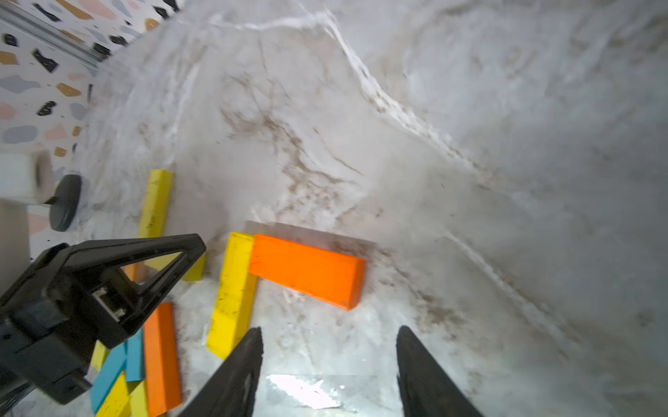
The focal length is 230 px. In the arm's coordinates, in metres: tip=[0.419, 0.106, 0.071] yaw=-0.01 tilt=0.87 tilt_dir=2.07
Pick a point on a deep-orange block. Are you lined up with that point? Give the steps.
Deep-orange block: pixel (325, 274)
Going straight down, the gripper lands at: (376, 320)
Offset right in the image: about -0.026 m
Offset up in the image: about 0.025 m
Image right, in the arm's axes = (cos(yaw), sin(yaw)) = (cos(-0.01), sin(-0.01)) = (1.000, -0.010)
Image up, in the arm's axes = (-sin(yaw), cos(yaw)) = (0.010, 1.000)
Move = offset right * image right + offset up * image up = -0.026 * (1.000, -0.010) + 0.025 * (0.010, 1.000) = (-0.026, 0.025) m
Target = tip + move = (0.419, 0.106) + (-0.026, 0.025) = (0.393, 0.131) m
Length of the move = sqrt((-0.026)^2 + 0.025^2) = 0.036 m
Lined up (within 0.02 m)? 0.036 >= 0.02, so no
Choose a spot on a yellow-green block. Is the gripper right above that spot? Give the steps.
Yellow-green block: pixel (156, 200)
Going straight down, the gripper lands at: (376, 320)
Offset right in the image: about -0.261 m
Offset up in the image: about 0.103 m
Image right, in the arm's axes = (cos(yaw), sin(yaw)) = (cos(-0.01), sin(-0.01)) = (1.000, -0.010)
Image up, in the arm's axes = (-sin(yaw), cos(yaw)) = (0.010, 1.000)
Move = offset right * image right + offset up * image up = -0.261 * (1.000, -0.010) + 0.103 * (0.010, 1.000) = (-0.260, 0.106) m
Target = tip + move = (0.419, 0.106) + (-0.260, 0.106) = (0.159, 0.212) m
Length of the move = sqrt((-0.260)^2 + 0.106^2) = 0.281 m
Lined up (within 0.02 m)? 0.281 >= 0.02, so no
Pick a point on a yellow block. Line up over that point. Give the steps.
Yellow block: pixel (230, 320)
Going straight down, the gripper lands at: (376, 320)
Offset right in the image: about -0.113 m
Offset up in the image: about -0.008 m
Image right, in the arm's axes = (cos(yaw), sin(yaw)) = (cos(-0.01), sin(-0.01)) = (1.000, -0.010)
Image up, in the arm's axes = (-sin(yaw), cos(yaw)) = (0.010, 1.000)
Move = offset right * image right + offset up * image up = -0.113 * (1.000, -0.010) + (-0.008) * (0.010, 1.000) = (-0.113, -0.007) m
Target = tip + move = (0.419, 0.106) + (-0.113, -0.007) = (0.306, 0.099) m
Length of the move = sqrt((-0.113)^2 + (-0.007)^2) = 0.113 m
Already lined up (within 0.02 m)? 0.113 >= 0.02, so no
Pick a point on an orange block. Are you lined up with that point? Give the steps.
Orange block: pixel (163, 383)
Going straight down, the gripper lands at: (376, 320)
Offset right in the image: about -0.201 m
Offset up in the image: about -0.065 m
Image right, in the arm's axes = (cos(yaw), sin(yaw)) = (cos(-0.01), sin(-0.01)) = (1.000, -0.010)
Image up, in the arm's axes = (-sin(yaw), cos(yaw)) = (0.010, 1.000)
Move = offset right * image right + offset up * image up = -0.201 * (1.000, -0.010) + (-0.065) * (0.010, 1.000) = (-0.202, -0.063) m
Target = tip + move = (0.419, 0.106) + (-0.202, -0.063) = (0.217, 0.043) m
Length of the move = sqrt((-0.202)^2 + (-0.063)^2) = 0.212 m
Lined up (within 0.02 m)? 0.212 >= 0.02, so no
